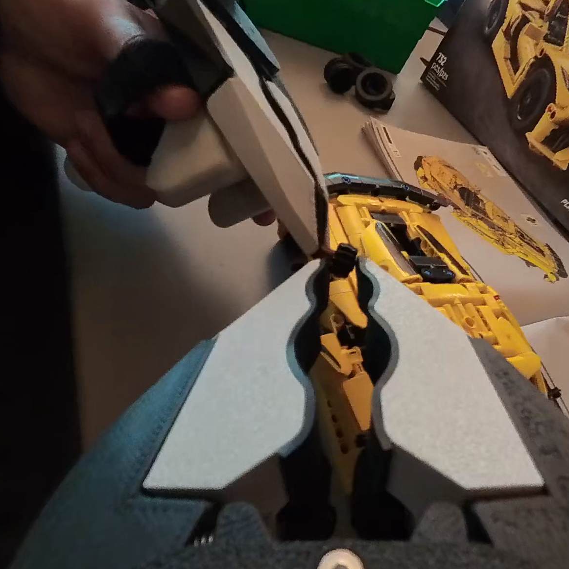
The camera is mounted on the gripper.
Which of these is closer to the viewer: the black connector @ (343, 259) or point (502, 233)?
The black connector @ (343, 259)
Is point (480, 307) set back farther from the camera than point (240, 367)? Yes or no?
Yes
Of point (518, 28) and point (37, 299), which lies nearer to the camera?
Point (37, 299)
